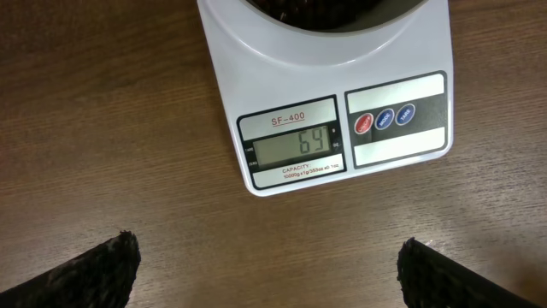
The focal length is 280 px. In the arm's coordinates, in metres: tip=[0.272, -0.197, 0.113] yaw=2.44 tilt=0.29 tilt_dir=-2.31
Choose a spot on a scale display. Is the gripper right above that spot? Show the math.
Scale display: at (295, 148)
Spot straight below the gripper: (271, 177)
Offset right in the picture ≈ 0.016 m
Offset up in the picture ≈ 0.021 m
Picture right, in the arm's axes = (cos(yaw), sin(yaw)) = (cos(2.44), sin(2.44)) = (-0.764, 0.645)
Picture up, in the arm's axes = (-sin(yaw), cos(yaw)) = (-0.645, -0.764)
Move = offset right · picture right + offset up · picture up = 0.016 · (-0.764, 0.645) + 0.021 · (-0.645, -0.764) = (-0.026, -0.006) m
New position = tip + move = (0.272, -0.197) + (-0.026, -0.006) = (0.246, -0.203) m
Length of the move = √((-0.026)² + (-0.006)²) = 0.027 m
Lined up (within 0.02 m)? 0.027 ≥ 0.02, so no
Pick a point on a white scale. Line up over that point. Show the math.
White scale: at (256, 51)
Spot straight below the gripper: (271, 177)
Offset right in the picture ≈ -0.010 m
Offset up in the picture ≈ 0.083 m
Picture right, in the arm's axes = (cos(yaw), sin(yaw)) = (cos(2.44), sin(2.44)) = (-0.764, 0.645)
Picture up, in the arm's axes = (-sin(yaw), cos(yaw)) = (-0.645, -0.764)
Move = offset right · picture right + offset up · picture up = -0.010 · (-0.764, 0.645) + 0.083 · (-0.645, -0.764) = (-0.046, -0.070) m
New position = tip + move = (0.272, -0.197) + (-0.046, -0.070) = (0.226, -0.267) m
Length of the move = √((-0.046)² + (-0.070)²) = 0.084 m
Lined up before the move (within 0.02 m)? 0.084 ≥ 0.02, so no
